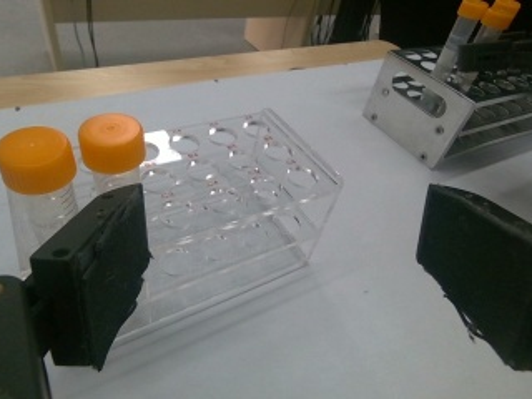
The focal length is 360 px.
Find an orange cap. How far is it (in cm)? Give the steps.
Position in the image: (34, 155)
Edge pixels: (27, 129), (43, 193)
Apparent size = √((43 - 27)² + (193 - 129)²) = 66 px
Real size ≈ 2.1 cm
Distance from the camera = focal length × real size / apparent size = 360 × 2.1 / 66 = 11.5 cm
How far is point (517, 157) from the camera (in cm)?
38.2
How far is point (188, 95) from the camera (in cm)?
37.7
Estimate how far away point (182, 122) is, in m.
0.342
